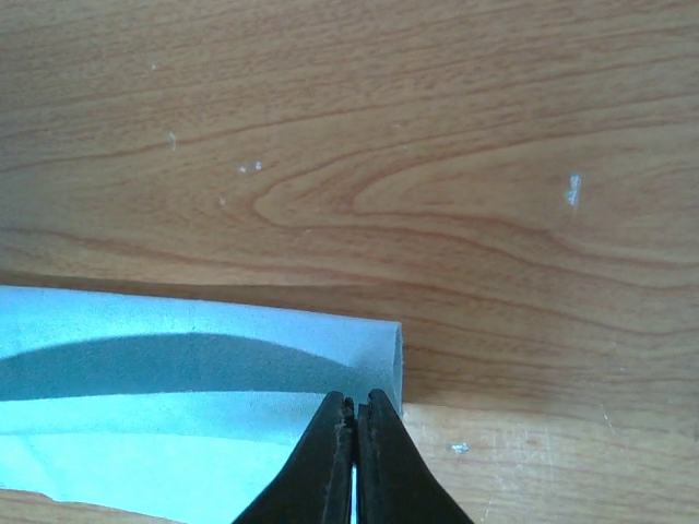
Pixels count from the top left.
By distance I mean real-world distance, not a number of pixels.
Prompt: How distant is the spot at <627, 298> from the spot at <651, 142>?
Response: 3.5 cm

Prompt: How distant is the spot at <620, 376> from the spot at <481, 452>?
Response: 3.8 cm

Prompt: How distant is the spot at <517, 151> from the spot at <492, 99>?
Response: 1.3 cm

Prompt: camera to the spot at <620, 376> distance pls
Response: 9.9 cm

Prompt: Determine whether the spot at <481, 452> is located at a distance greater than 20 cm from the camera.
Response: no

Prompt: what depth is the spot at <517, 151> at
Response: 9.7 cm

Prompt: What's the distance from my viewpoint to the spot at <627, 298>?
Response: 9.6 cm

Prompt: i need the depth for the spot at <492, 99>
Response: 9.6 cm

